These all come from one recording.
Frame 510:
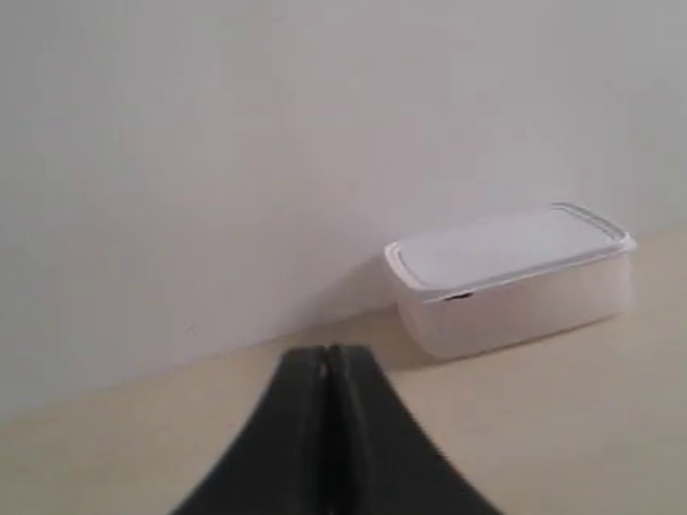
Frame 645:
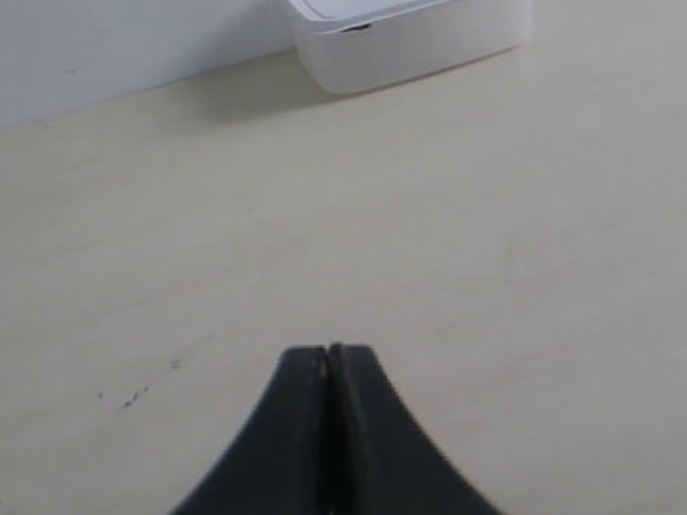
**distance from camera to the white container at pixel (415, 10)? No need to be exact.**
It's 55cm away.

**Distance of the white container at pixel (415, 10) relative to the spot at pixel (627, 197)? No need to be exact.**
That's roughly 21cm.

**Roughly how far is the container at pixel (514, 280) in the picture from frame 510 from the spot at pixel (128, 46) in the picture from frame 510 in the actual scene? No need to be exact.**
I get 35cm.

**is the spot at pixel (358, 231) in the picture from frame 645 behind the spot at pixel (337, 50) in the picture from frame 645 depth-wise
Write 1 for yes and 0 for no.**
0

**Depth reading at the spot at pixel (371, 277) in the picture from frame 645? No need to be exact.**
About 42cm from the camera.

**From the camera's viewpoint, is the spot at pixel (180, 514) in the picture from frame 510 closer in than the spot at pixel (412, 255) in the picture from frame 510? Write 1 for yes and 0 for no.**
1

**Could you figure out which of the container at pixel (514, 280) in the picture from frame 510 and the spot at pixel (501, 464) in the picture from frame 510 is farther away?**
Farther: the container at pixel (514, 280) in the picture from frame 510

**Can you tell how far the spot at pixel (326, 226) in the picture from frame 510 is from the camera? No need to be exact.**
Somewhere near 69cm.

